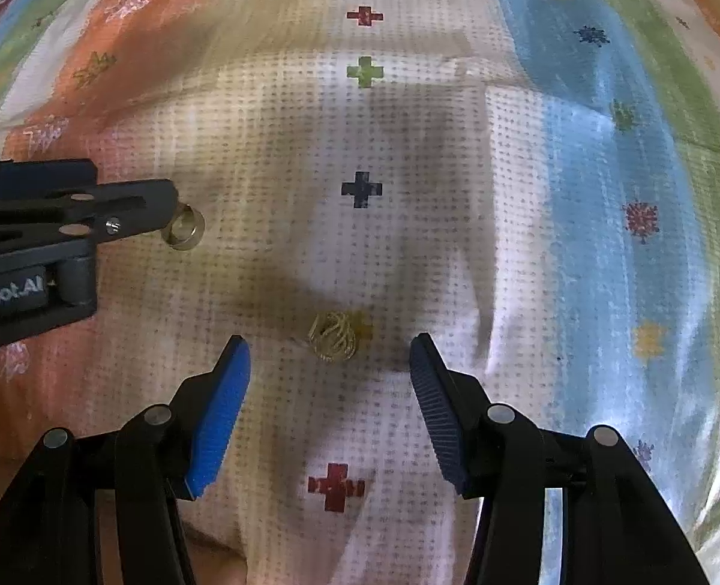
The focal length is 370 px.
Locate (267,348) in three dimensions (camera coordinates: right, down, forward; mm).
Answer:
(-34, 21, 134)

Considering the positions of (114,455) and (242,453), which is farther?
(242,453)

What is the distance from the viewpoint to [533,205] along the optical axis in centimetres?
13.8

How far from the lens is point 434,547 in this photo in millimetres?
112

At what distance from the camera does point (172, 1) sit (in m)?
0.172

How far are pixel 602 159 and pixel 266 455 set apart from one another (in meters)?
0.197

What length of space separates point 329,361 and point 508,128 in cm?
12.2

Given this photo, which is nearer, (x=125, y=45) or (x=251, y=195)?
(x=251, y=195)

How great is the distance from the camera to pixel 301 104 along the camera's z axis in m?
0.147

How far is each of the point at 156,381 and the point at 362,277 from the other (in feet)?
0.311

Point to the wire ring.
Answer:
(334, 337)

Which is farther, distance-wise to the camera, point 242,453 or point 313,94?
point 313,94

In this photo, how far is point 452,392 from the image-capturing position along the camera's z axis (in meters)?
0.092

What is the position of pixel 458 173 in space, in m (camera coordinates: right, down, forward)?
(0.040, -0.047, 0.138)

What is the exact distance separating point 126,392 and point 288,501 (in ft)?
0.268

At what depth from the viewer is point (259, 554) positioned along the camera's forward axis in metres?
0.116

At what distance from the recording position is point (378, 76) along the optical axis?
14.5 cm

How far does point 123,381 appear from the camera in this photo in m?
0.133
